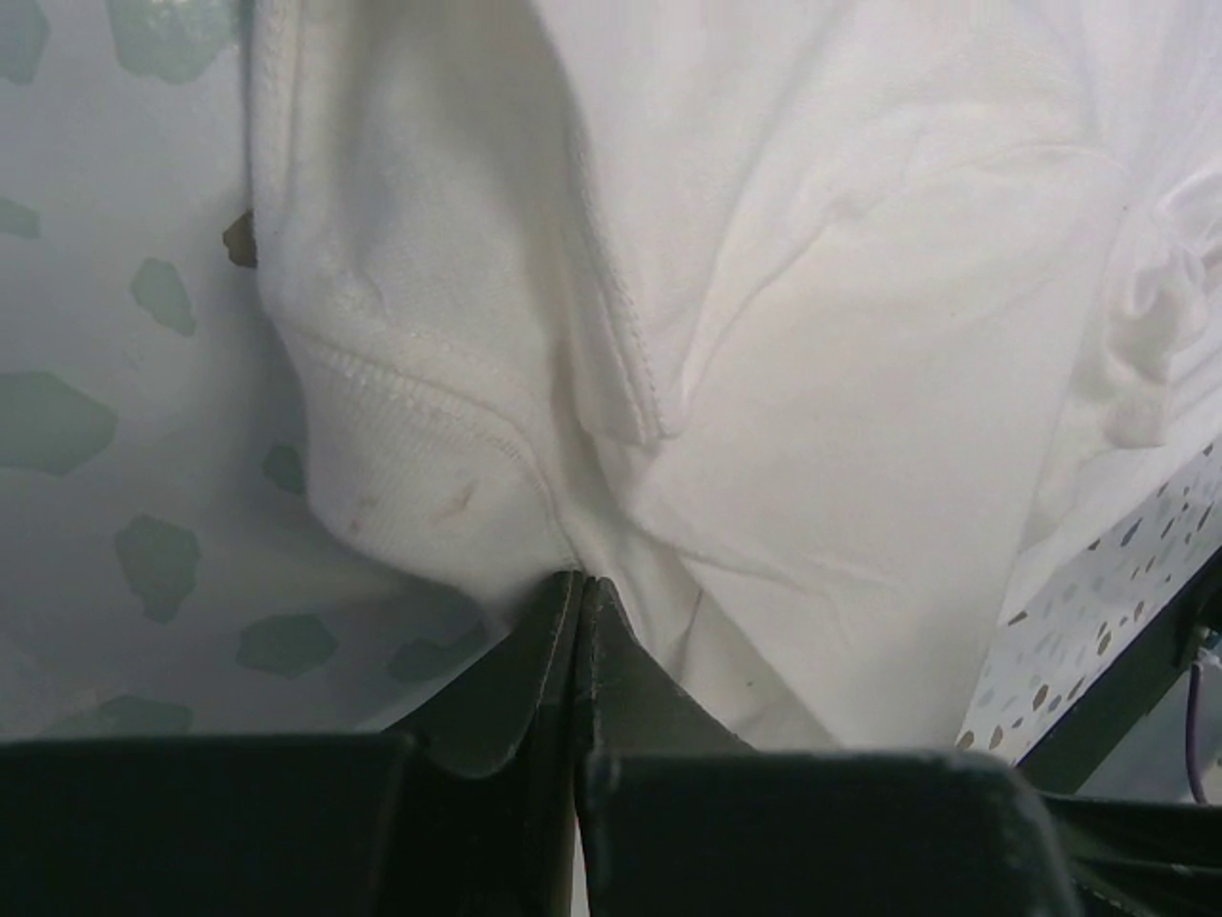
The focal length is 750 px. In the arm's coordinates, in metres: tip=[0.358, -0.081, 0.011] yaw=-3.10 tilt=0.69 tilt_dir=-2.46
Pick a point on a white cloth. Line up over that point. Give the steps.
White cloth: at (715, 304)
Where the gripper would land: (569, 575)
Error right in the image ≈ 0.024 m
Error up in the image ≈ 0.055 m
Image right, in the arm's axes = (cos(yaw), sin(yaw)) = (cos(-3.10), sin(-3.10)) = (-0.999, -0.042)
Image up, in the arm's axes = (-sin(yaw), cos(yaw)) = (0.042, -0.999)
Move = error right × image right + error up × image up = 0.024 × (-0.999, -0.042) + 0.055 × (0.042, -0.999) = (-0.022, -0.056) m
New position = tip + move = (0.358, -0.081) + (-0.022, -0.056) = (0.336, -0.137) m
Length of the move = √((-0.022)² + (-0.056)²) = 0.060 m
Already lined up (within 0.02 m)? 0.060 ≥ 0.02, so no
